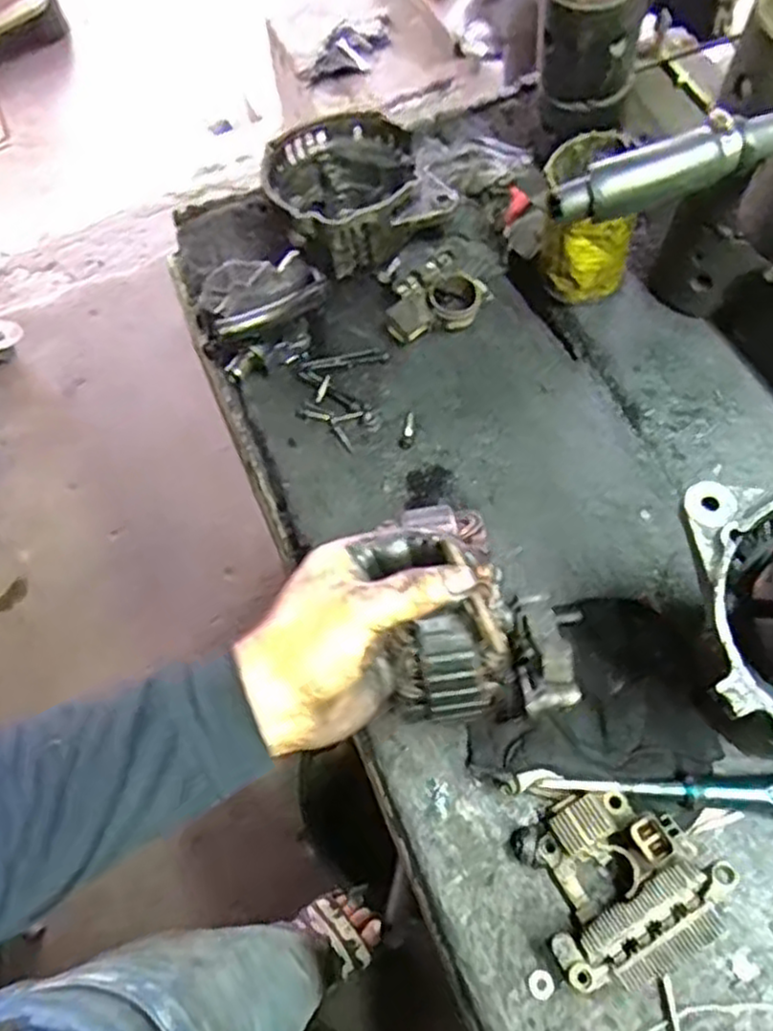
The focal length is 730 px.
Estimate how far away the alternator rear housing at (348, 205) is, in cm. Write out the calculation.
Endpoints: (293, 128), (391, 261)
Physical size ≈ 15.0 cm
Apparent size = √((391 - 293)² + (261 - 128)²) = 165 px
Depth = focal length · physical size / apparent size = 730 · 15.0 / 165 = 66.4 cm
